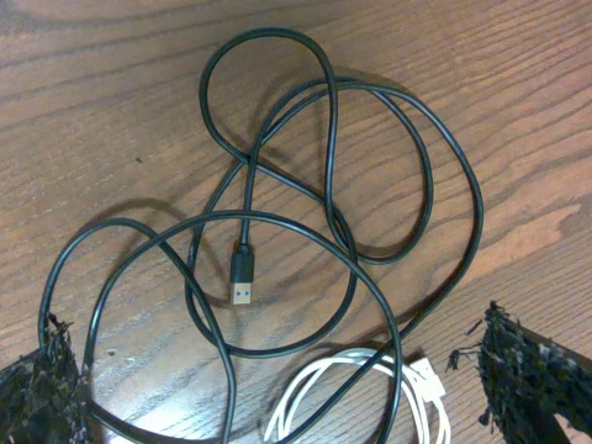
Guess how far the silver-tipped plug at (243, 278) is from the lens.
Answer: 244 millimeters
how far apart point (424, 241) and the silver-tipped plug at (243, 278)
Answer: 121 millimeters
quick q: point (532, 160) under 400 millimeters from the cam? Return a boolean.
Answer: True
Work out how far point (440, 57) is from point (464, 320).
Answer: 178 millimeters
Is point (237, 295) less than 150 millimeters out from the lens? Return a boolean.
Answer: False
Quick check: how far is point (532, 160) from point (253, 96)?
Answer: 195 millimeters
Point (253, 96) is how far from the camera?
Answer: 255 millimeters
